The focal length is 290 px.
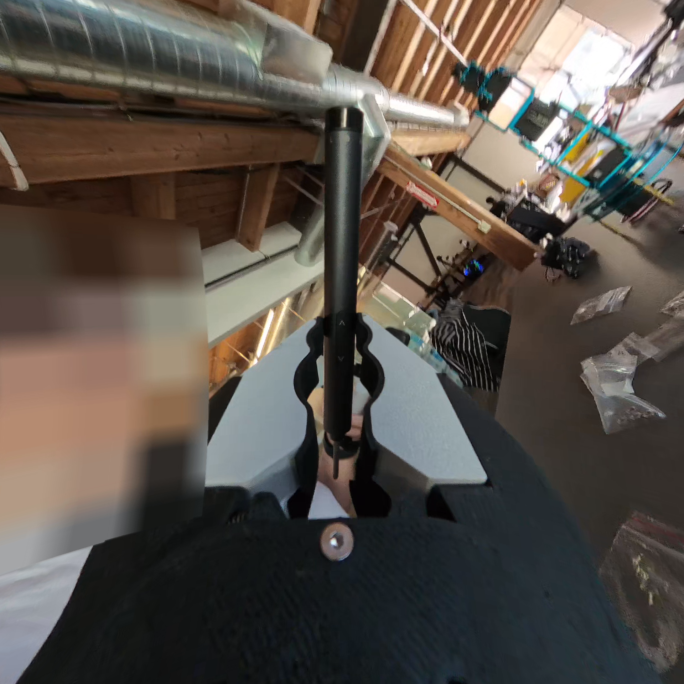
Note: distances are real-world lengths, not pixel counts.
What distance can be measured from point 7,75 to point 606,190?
177.5cm

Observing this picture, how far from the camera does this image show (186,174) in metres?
2.488

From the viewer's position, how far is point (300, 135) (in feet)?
8.320

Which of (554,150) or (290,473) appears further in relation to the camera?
(554,150)

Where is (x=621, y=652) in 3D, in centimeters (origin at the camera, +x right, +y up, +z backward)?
(4.1, -4.5, -4.2)

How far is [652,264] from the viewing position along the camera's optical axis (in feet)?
1.051

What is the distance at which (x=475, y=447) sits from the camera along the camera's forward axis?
0.071 meters

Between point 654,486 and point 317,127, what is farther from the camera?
point 317,127

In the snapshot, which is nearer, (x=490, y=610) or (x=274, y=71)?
(x=490, y=610)

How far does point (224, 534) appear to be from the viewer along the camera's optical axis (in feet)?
0.168

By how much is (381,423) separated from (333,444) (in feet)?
0.314

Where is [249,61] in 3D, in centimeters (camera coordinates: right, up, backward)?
(-51.3, 156.4, -160.0)

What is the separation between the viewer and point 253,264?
10.882ft

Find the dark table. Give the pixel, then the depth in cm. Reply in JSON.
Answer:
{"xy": [555, 333], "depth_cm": 40.0}

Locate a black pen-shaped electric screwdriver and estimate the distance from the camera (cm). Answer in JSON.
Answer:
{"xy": [342, 222], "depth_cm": 11.9}

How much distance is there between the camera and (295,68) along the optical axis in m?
1.839

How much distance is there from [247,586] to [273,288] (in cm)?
349.5

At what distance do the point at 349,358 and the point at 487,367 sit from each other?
2040 millimetres

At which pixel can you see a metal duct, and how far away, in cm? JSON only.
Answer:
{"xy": [148, 48], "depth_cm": 119.3}

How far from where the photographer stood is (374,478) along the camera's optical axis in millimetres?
74
